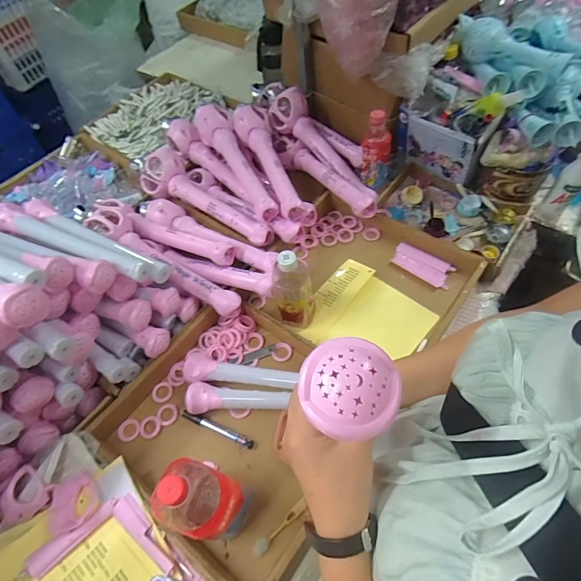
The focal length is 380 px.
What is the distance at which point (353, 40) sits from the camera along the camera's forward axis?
0.680 meters

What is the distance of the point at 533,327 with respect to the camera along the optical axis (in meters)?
0.276

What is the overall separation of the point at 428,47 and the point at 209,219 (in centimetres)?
55.1

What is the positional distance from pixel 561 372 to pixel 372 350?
0.117 m

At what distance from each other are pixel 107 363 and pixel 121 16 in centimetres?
154.1

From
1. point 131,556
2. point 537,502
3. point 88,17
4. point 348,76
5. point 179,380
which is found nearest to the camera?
point 537,502

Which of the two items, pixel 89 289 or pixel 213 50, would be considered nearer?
pixel 89 289

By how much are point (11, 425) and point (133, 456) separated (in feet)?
0.610

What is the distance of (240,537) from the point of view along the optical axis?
21.44 inches

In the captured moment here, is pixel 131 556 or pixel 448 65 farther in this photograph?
pixel 448 65

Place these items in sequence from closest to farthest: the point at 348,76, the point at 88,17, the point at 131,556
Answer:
the point at 131,556, the point at 348,76, the point at 88,17

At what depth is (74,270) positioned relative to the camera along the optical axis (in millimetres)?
568

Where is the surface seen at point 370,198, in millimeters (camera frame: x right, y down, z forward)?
(165, -190, 782)

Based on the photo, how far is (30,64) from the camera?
171.1 centimetres

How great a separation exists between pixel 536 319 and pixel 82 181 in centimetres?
104.1

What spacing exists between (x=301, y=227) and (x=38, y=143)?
74.78 inches

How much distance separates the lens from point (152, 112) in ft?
3.471

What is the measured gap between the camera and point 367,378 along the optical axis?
19.1cm

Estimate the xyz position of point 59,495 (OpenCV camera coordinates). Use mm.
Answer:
(-345, 307, 560)

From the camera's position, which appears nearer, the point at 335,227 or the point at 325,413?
the point at 325,413

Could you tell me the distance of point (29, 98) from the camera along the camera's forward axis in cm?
183.9

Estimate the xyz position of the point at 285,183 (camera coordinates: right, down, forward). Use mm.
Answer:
(-10, -216, 765)

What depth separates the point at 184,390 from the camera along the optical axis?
67.7 cm
